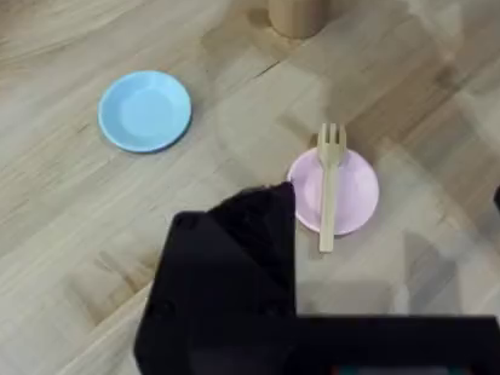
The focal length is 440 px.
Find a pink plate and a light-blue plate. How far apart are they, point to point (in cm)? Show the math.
Pink plate: at (351, 192), depth ≈ 37.9 cm
Light-blue plate: at (145, 111), depth ≈ 39.3 cm
Gap in the image plane ≈ 19.5 cm
Depth gap = 39.3 - 37.9 = 1.4 cm
Straight-line distance = √(gap in the image plane² + depth gap²) = √(19.5² + 1.4²) = 19.6 cm
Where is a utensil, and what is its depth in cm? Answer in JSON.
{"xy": [326, 185], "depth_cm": 37.6}
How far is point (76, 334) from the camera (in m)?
0.330
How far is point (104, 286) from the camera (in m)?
0.343
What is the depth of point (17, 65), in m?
0.404
